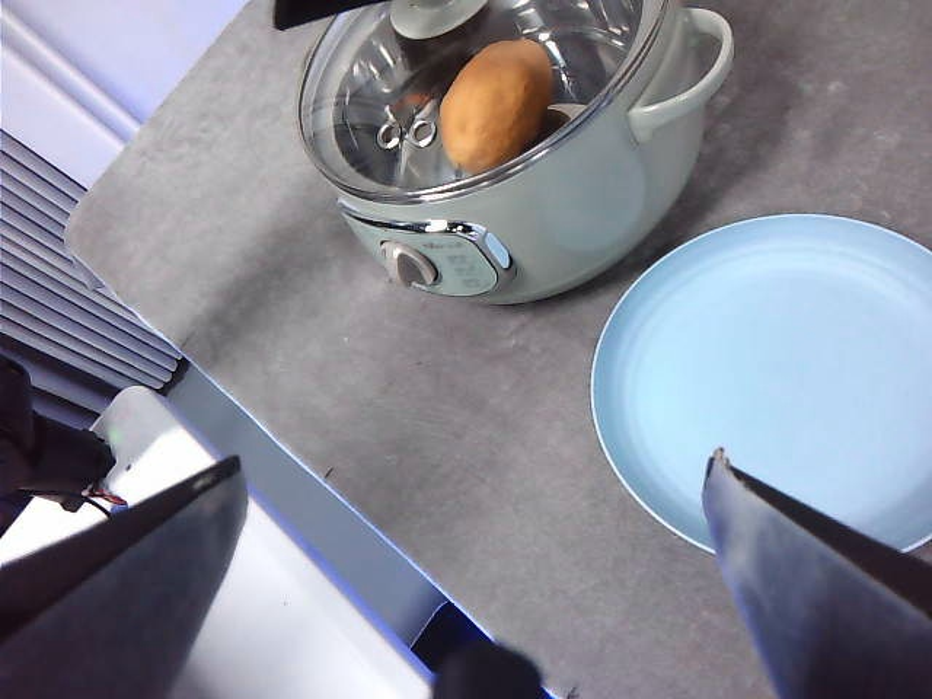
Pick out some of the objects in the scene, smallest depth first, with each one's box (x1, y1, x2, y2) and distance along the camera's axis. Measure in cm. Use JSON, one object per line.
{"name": "light blue plate", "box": [591, 216, 932, 550], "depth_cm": 36.8}
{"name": "glass pot lid", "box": [299, 0, 667, 202], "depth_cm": 46.3}

